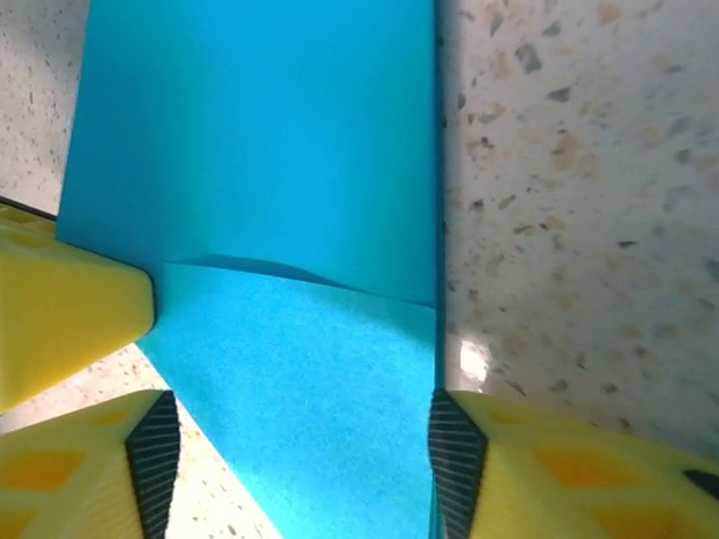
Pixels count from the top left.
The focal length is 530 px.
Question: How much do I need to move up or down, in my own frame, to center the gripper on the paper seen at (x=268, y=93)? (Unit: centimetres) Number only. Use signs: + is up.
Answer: 4.6

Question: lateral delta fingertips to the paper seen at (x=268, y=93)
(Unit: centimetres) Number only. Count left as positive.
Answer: 0.8

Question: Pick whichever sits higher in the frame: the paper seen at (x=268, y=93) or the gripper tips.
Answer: the paper seen at (x=268, y=93)

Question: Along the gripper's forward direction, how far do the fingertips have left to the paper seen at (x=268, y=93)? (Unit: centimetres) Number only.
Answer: 4.5

